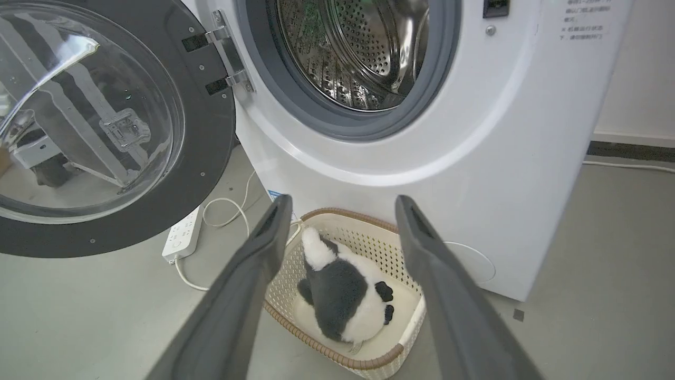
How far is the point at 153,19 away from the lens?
368 mm

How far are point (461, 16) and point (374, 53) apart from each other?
43.0 cm

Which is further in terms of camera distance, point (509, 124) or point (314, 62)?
point (314, 62)

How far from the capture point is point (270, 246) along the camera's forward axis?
8.5cm

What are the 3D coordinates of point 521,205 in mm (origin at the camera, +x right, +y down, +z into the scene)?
(237, 23, 327)

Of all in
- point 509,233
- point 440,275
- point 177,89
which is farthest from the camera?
point 177,89

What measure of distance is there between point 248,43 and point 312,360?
22.77 inches

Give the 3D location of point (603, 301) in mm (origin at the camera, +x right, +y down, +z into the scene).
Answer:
(476, 203, 435)

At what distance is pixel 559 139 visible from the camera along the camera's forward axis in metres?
0.26

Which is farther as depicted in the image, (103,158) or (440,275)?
(103,158)

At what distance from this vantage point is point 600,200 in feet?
1.93

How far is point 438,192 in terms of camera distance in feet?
1.27

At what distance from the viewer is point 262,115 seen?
532 mm

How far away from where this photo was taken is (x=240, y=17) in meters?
0.41

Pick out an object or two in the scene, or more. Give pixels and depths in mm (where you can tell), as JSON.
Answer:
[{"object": "washing machine door", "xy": [208, 159], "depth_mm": 495}, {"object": "white power strip", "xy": [182, 234], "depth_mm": 847}, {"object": "grey rubber ring", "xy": [317, 113]}]

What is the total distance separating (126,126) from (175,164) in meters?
0.10

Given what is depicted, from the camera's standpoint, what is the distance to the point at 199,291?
2.222 feet

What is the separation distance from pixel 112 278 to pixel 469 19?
3.656ft
